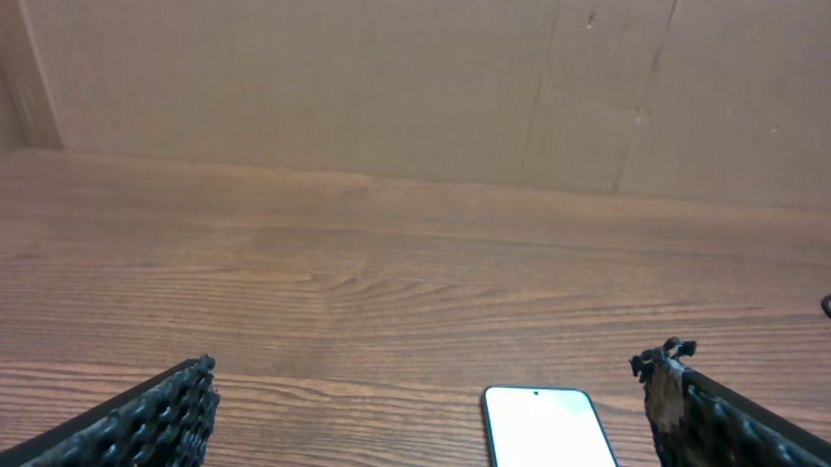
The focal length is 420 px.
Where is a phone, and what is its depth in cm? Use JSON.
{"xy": [543, 426], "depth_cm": 27.0}
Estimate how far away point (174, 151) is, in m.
0.61
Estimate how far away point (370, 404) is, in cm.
28.4
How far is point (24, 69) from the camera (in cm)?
55.6
